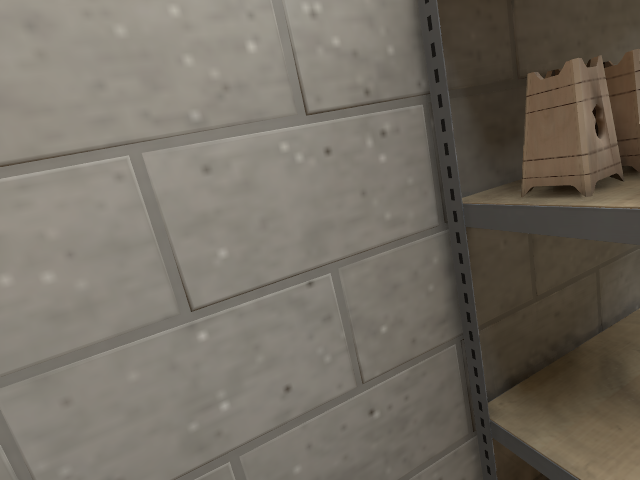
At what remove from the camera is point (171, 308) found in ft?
1.541

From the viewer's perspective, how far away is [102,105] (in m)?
0.412

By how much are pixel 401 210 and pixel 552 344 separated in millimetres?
536

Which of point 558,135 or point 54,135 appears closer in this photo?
point 54,135

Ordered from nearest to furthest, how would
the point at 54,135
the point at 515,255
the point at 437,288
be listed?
the point at 54,135
the point at 437,288
the point at 515,255

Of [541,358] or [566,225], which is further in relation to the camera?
[541,358]

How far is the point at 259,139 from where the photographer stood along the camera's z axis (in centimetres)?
49.1

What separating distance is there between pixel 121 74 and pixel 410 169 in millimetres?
432

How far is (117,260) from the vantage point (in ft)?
1.435

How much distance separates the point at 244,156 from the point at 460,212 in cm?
36.2

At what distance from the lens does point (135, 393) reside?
46.3cm

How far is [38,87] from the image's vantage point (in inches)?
15.21

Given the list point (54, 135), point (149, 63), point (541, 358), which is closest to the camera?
point (54, 135)

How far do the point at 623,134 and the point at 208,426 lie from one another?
2.381 ft

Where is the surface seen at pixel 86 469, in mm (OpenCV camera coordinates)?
(-294, 289, 449)

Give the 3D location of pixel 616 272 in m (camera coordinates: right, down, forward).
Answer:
(0.742, 0.081, 0.893)

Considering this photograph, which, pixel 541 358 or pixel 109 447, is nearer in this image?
pixel 109 447

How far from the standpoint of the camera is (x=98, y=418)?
0.448 meters

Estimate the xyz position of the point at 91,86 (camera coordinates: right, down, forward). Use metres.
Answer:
(-0.260, -0.175, 0.406)

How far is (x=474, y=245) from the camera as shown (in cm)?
68.1

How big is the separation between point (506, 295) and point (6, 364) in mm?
811

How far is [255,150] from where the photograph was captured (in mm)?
490

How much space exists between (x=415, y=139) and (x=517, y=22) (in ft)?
1.041
